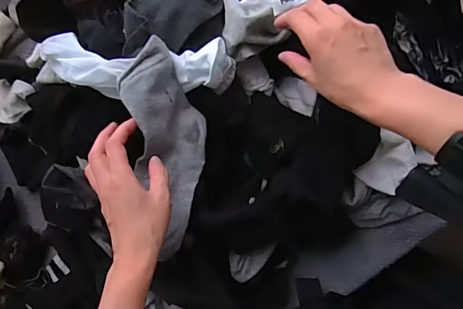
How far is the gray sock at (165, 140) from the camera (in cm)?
47.7
